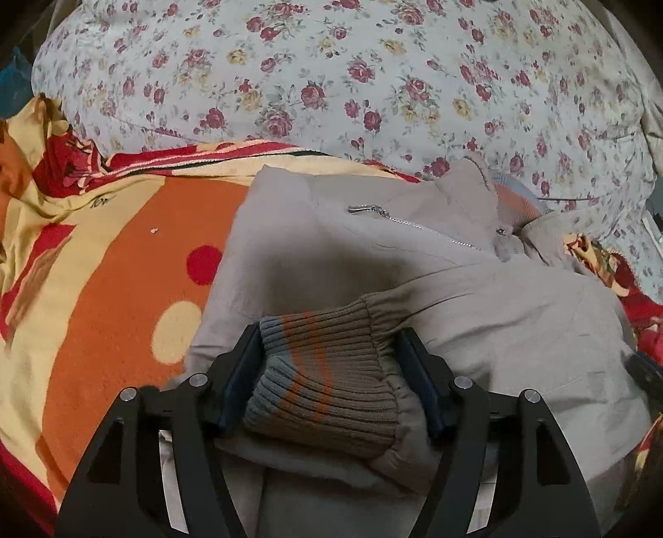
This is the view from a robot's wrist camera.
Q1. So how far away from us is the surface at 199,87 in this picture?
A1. Close to 0.21 meters.

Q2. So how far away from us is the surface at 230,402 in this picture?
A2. Close to 0.07 meters.

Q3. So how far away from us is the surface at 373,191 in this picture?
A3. Close to 0.20 meters.

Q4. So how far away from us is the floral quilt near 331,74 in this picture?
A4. Close to 0.21 meters.

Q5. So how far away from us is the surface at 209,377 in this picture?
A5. Close to 0.07 meters.

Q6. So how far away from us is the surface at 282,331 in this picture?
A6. Close to 0.11 meters.

